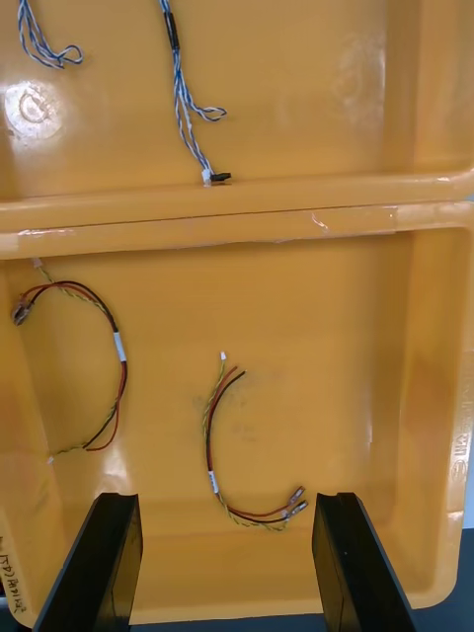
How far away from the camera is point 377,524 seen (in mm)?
359

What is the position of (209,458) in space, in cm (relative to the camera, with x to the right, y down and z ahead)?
(-1.6, 12.2, 33.2)

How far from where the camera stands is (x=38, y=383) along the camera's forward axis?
1.024 ft

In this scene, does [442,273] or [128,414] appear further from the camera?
[128,414]

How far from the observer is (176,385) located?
1.032 ft

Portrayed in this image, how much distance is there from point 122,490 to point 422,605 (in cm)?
26.1

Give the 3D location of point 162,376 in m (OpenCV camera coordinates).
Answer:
(-0.053, 0.049, 0.312)

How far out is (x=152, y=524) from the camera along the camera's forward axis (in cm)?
35.4

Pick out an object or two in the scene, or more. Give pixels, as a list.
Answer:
- loose cables (214, 484)

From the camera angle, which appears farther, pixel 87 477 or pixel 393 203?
pixel 87 477

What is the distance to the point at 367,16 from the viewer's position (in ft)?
0.795

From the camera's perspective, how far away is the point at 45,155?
0.864 ft

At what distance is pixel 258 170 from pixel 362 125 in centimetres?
7.6

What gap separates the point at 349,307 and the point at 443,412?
0.318 feet

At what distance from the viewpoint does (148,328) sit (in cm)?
30.0

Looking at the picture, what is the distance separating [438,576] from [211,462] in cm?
19.4

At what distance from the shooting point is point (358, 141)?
0.265m

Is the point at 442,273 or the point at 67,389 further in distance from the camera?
the point at 67,389
